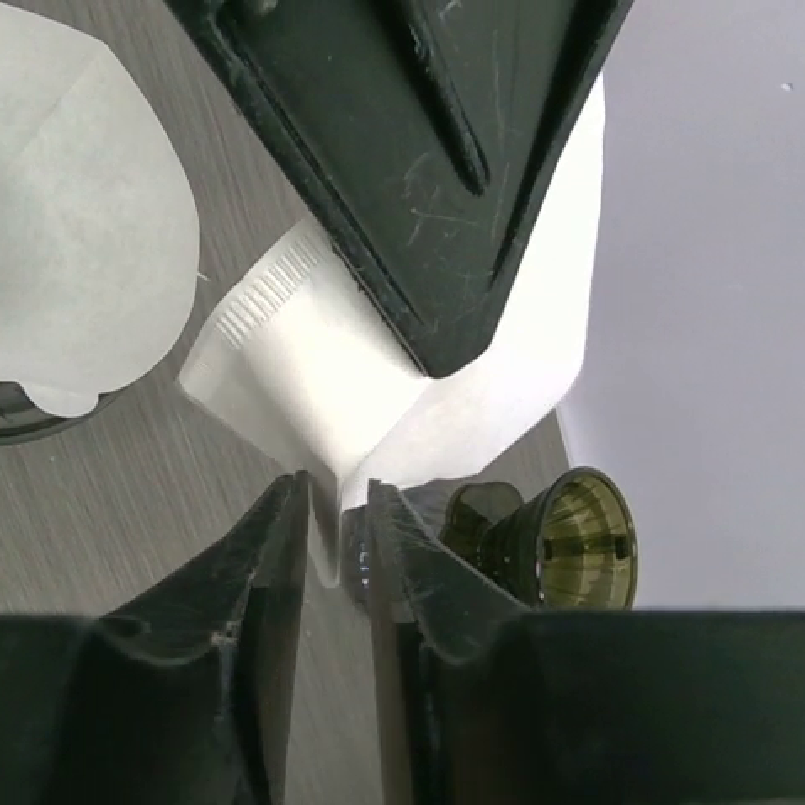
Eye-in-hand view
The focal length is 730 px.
Give a pixel on a filter, and its distance along the optical axis in centimetres.
[335, 371], 13.2cm

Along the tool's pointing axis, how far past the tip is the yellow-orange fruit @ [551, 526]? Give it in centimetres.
not visible

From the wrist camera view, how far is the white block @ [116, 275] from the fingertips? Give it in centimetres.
not found

